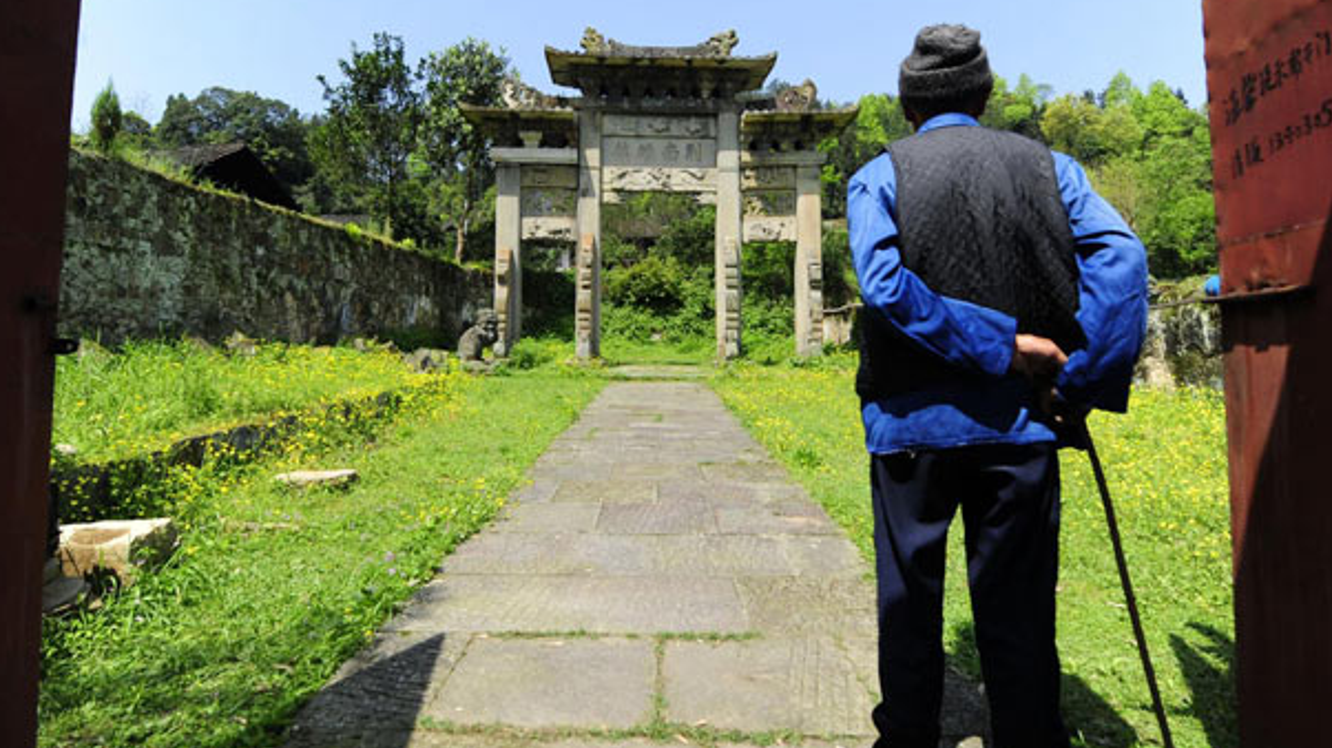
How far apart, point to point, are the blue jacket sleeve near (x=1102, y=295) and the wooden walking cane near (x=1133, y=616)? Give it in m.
0.7 m.
